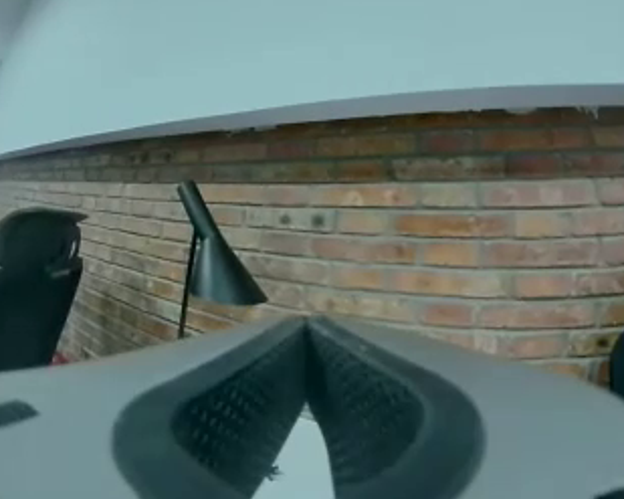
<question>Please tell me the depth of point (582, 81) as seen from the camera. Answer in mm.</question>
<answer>375 millimetres</answer>
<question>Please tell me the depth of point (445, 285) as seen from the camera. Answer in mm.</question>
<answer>613 millimetres</answer>
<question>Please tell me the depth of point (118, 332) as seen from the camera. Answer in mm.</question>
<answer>995 millimetres</answer>
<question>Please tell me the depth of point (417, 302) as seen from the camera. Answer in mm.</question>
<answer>634 millimetres</answer>
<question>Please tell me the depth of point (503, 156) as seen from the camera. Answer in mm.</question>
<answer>558 millimetres</answer>
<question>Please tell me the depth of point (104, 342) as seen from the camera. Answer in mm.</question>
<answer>1031 millimetres</answer>
